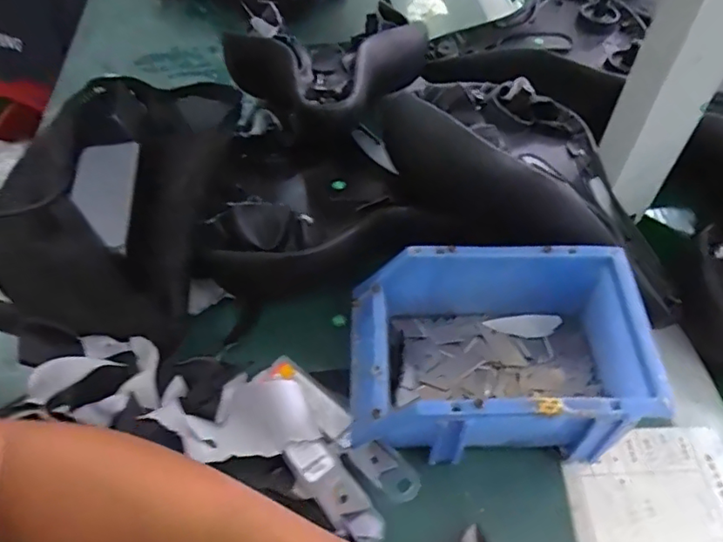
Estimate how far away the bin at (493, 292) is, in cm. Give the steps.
Opposite edges: (350, 364), (663, 364)
True size: about 20.3 cm
Apparent size = 663 - 350 = 313 px
Focal length: about 570 px
Depth = focal length * true size / apparent size = 570 * 20.3 / 313 = 37.0 cm
